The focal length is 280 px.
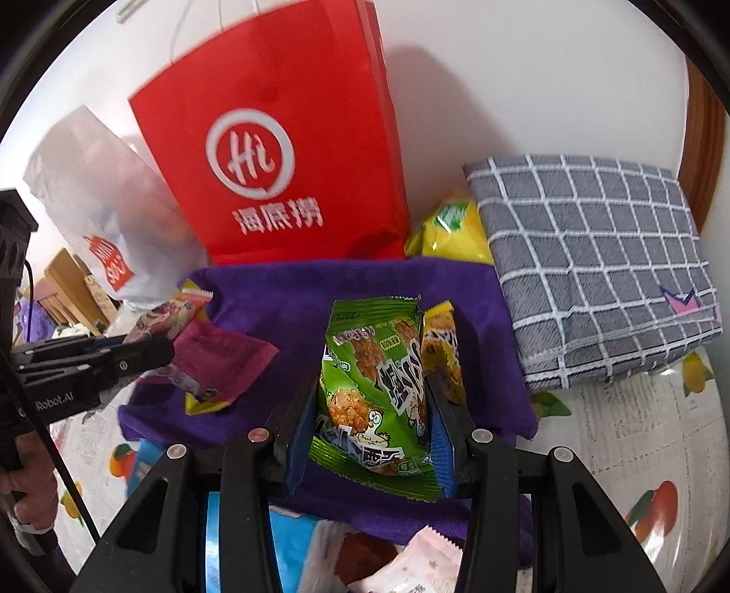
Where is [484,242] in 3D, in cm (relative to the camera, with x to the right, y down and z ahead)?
(10.3, -6.2, 23.5)

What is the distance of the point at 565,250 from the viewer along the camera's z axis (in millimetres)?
204

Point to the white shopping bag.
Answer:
[105, 210]

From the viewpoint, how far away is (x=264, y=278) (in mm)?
288

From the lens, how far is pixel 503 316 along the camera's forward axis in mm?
195

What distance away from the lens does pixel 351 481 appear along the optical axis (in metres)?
0.164

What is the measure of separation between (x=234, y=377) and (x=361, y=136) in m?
0.220

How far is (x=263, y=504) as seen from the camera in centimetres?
5.6

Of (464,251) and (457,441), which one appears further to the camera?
(464,251)

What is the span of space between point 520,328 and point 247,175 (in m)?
0.252

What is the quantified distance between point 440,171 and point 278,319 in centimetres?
25.2

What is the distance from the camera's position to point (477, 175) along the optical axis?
0.801 feet

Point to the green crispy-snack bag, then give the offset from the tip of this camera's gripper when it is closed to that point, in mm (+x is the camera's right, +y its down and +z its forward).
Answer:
[372,388], offset (-1, -9, -34)

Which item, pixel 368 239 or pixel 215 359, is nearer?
pixel 215 359

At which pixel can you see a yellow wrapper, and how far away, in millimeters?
[440, 351], 153 millimeters

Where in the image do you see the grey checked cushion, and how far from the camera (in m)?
(593, 269), 0.194 m

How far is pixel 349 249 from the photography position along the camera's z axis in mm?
257

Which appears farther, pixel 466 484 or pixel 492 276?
pixel 492 276

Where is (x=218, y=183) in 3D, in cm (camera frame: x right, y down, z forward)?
(-14.0, -11.6, 21.1)

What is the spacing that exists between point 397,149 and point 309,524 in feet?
0.971

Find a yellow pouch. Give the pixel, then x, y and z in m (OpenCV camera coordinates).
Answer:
(450, 233), at (0.074, -0.072, 0.248)

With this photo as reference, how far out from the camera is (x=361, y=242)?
25.0cm
